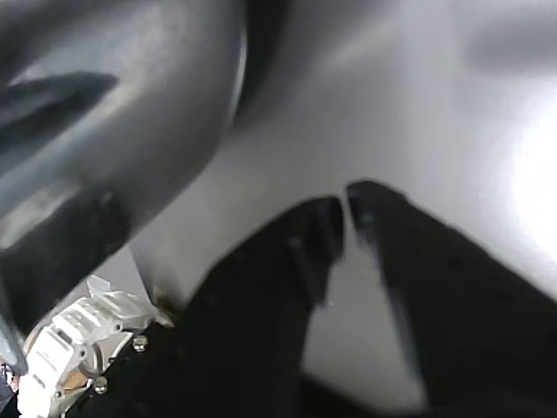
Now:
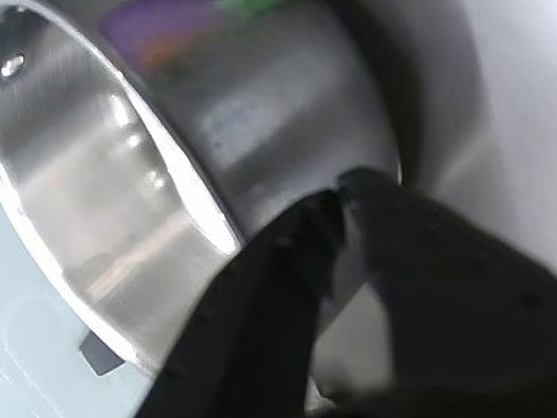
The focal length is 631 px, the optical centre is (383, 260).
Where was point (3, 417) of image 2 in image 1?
out of view
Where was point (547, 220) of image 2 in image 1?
[456, 161]
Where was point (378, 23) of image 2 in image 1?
out of view
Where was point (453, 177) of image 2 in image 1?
[332, 71]
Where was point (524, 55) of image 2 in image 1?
out of view
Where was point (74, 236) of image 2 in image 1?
out of view
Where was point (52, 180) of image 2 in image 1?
out of view
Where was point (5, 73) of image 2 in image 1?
out of view
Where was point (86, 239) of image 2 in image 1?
out of view
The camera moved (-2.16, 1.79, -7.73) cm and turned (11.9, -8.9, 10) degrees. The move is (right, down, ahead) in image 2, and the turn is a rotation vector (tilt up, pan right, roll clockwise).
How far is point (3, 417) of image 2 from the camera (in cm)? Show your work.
Same point in image 1: out of view, so can't triangulate
Depth ≈ 51.8 cm
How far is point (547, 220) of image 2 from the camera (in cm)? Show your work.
Same point in image 1: (456, 161)
Lens distortion: too large to triangulate
Depth ≈ 23.6 cm
